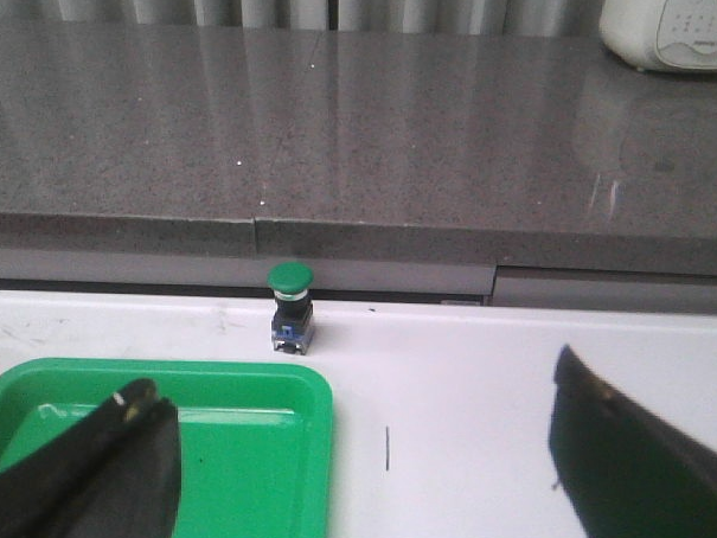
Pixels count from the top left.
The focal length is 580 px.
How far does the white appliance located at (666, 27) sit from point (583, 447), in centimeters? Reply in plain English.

Between point (583, 447) and the white appliance located at (666, 27), the distance is 86.6 centimeters.

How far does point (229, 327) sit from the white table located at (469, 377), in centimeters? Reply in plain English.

Between the white table located at (469, 377) and point (229, 327), the distance is 22.4 centimeters.

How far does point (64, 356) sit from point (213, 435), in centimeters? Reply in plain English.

Between point (213, 435) and point (64, 356), the distance is 16.9 centimeters.

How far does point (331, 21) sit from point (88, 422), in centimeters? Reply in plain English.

Between point (88, 422) and point (331, 21), the distance is 107.2 centimeters.

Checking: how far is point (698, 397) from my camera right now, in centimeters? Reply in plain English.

The distance between the lens and point (698, 397) is 49.0 centimeters.

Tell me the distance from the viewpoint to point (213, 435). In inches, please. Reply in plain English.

The depth of point (213, 435) is 17.5 inches.

